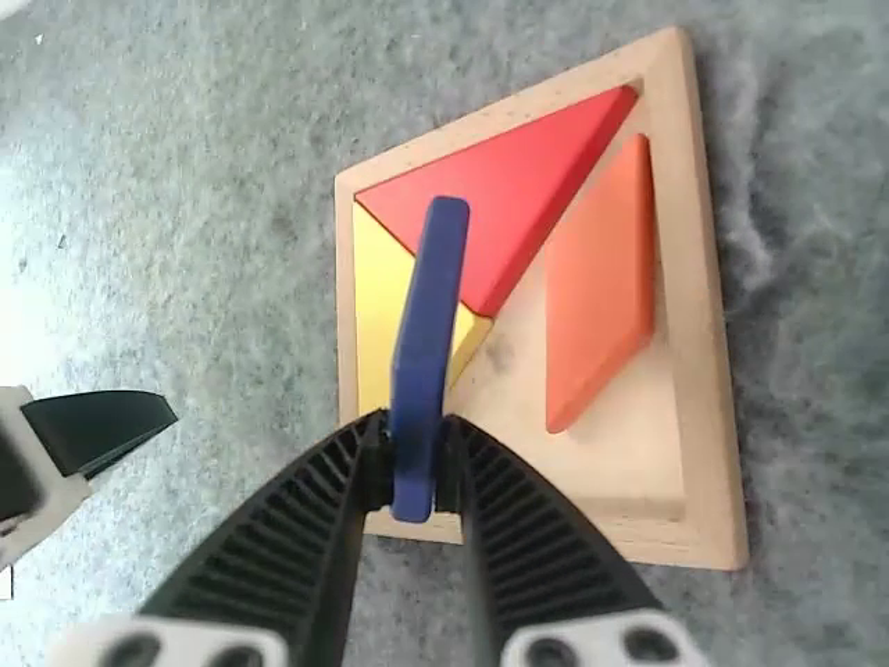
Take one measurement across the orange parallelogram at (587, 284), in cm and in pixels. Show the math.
True size ≈ 2.9 cm
Opposite edges: (545, 285), (655, 283)
Apparent size = √((655 - 545)² + (285 - 283)²) = 110 px
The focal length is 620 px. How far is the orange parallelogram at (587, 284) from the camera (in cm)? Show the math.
Depth = focal length × true size / apparent size = 620 × 2.9 / 110 = 16.3 cm
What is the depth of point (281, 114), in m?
0.261
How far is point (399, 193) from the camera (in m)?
0.197
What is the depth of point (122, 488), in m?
0.324
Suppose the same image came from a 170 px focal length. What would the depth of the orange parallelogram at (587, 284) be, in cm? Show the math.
Depth = focal length × true size / apparent size = 170 × 2.9 / 110 = 4.5 cm
